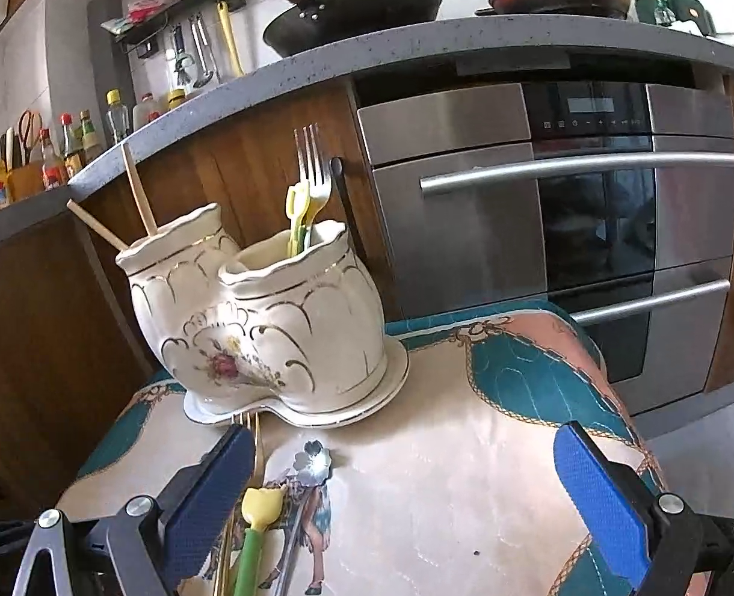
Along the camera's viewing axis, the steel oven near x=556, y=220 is 0.434 meters out.
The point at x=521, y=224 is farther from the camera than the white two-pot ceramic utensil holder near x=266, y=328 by 0.252 meters.
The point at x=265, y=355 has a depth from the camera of 0.196 meters.
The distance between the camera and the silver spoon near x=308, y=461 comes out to 0.207 meters.
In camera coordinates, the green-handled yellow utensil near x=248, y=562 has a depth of 0.146 meters.
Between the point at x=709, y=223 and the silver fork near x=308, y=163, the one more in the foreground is the silver fork near x=308, y=163.
